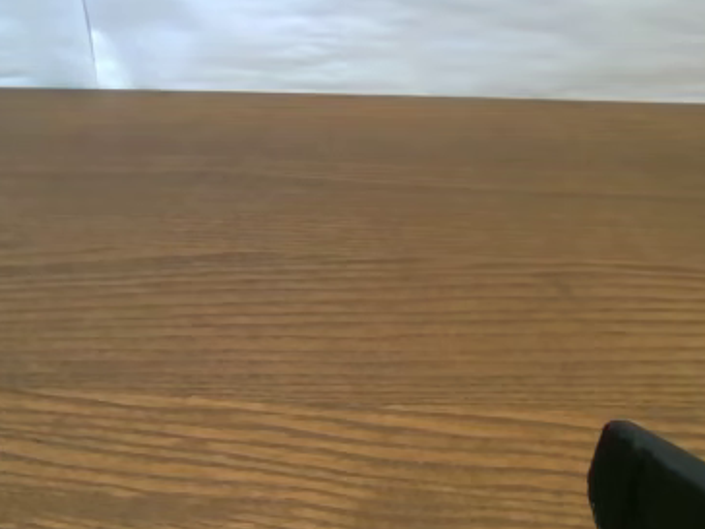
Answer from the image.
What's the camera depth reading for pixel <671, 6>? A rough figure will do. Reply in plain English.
Estimated at 58 centimeters.
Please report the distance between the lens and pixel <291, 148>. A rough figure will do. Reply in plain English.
Roughly 53 centimeters from the viewpoint.
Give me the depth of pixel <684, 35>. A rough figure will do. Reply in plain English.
Looks like 60 centimeters.
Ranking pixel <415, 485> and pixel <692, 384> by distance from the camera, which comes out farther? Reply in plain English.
Pixel <692, 384> is deeper.
